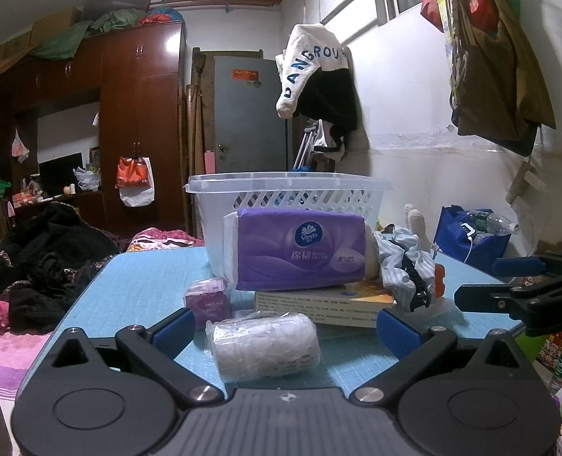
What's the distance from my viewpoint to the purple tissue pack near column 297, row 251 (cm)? 23.3
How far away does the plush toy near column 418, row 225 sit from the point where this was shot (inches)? 10.6
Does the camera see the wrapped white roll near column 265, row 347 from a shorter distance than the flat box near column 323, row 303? yes
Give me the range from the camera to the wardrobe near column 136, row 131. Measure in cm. 216.1
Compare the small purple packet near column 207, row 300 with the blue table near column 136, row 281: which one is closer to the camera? small purple packet
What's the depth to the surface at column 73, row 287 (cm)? 82.4
